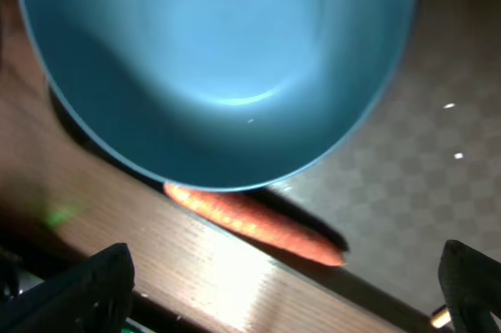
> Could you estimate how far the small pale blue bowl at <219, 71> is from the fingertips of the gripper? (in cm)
14.9
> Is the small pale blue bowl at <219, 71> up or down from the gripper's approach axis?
up
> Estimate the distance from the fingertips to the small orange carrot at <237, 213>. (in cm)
12.5
